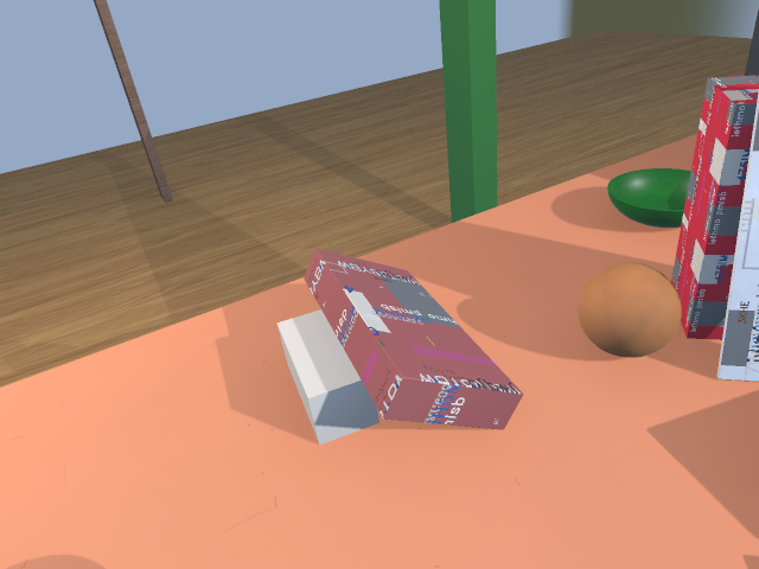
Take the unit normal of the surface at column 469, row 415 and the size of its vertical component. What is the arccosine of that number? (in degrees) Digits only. 90
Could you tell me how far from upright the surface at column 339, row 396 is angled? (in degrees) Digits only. 0
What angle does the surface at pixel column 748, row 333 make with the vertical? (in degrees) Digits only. 13
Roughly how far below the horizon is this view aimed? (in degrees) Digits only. 31
